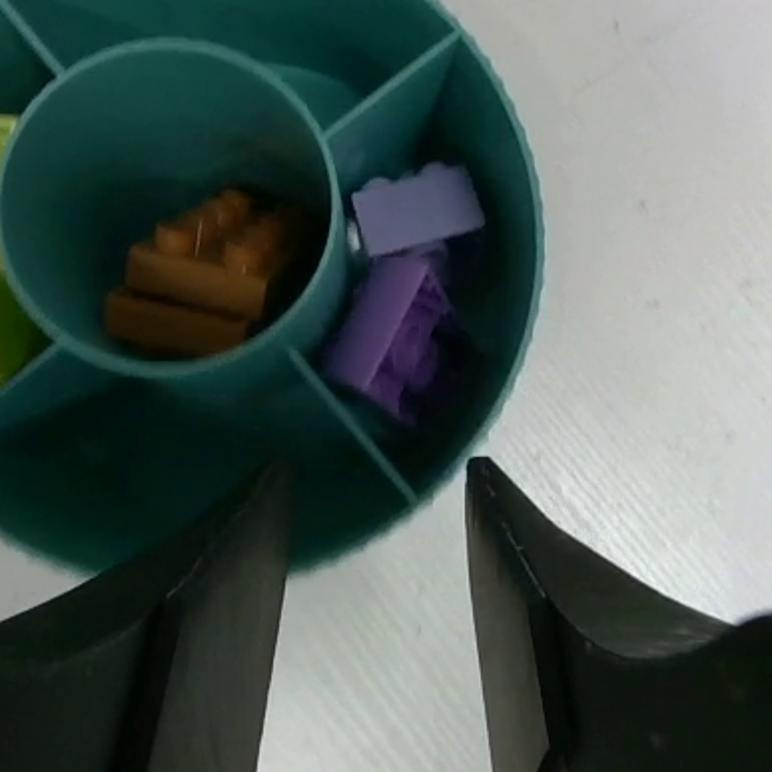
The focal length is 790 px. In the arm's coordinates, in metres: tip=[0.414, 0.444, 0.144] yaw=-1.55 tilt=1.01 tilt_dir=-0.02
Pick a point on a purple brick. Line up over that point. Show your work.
Purple brick: pixel (425, 208)
Spot straight below the gripper: (374, 477)
Gap right in the picture: about 0.012 m
Gap up in the picture: about 0.063 m
Picture right, in the arm's axes = (cos(yaw), sin(yaw)) = (cos(-1.55), sin(-1.55)) = (0.021, -1.000)
Picture up, in the arm's axes = (-sin(yaw), cos(yaw)) = (1.000, 0.021)
Move = gap right * picture right + gap up * picture up = 0.012 * (0.021, -1.000) + 0.063 * (1.000, 0.021) = (0.063, -0.011) m
Goal = tip + move = (0.414, 0.444) + (0.063, -0.011) = (0.477, 0.433) m
Distance to move = sqrt(0.063^2 + (-0.011)^2) = 0.064 m
Lined up to begin with (within 0.02 m)? 0.064 >= 0.02, so no
